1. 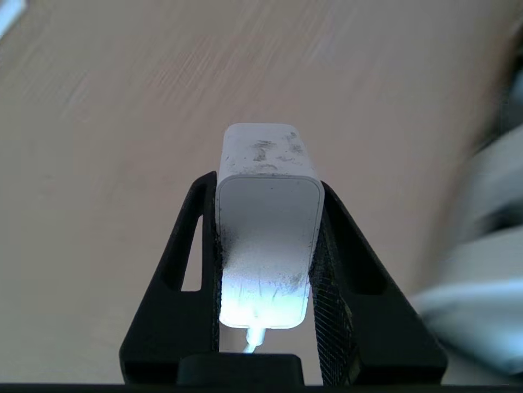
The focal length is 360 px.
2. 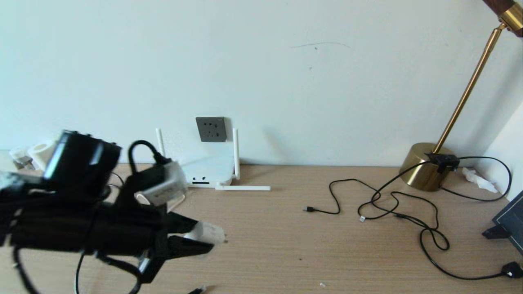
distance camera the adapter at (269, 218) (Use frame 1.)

approximately 9.7cm

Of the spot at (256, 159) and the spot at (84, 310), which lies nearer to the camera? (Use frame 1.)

the spot at (256, 159)

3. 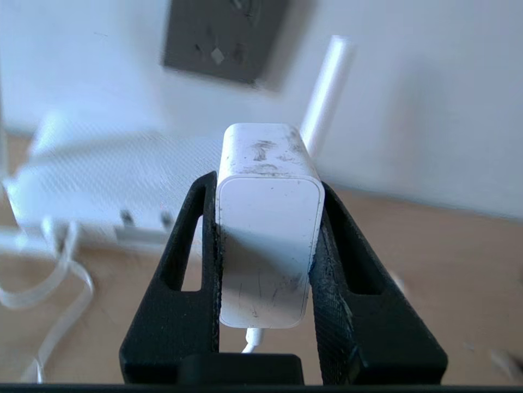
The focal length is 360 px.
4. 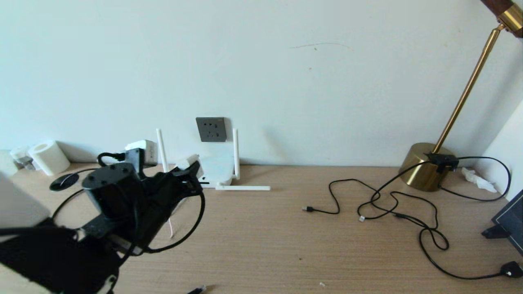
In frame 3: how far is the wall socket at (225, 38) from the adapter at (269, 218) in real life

approximately 24.0cm

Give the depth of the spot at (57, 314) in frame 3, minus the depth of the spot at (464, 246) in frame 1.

-6.5cm

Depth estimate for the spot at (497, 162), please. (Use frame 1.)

approximately 32.6cm

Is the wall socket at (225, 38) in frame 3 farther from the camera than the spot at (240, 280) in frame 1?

yes

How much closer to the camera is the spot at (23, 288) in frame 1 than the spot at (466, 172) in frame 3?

17.8cm

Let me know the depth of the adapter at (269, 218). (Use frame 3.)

approximately 9.8cm

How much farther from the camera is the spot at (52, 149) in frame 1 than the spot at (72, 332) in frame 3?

4.5cm

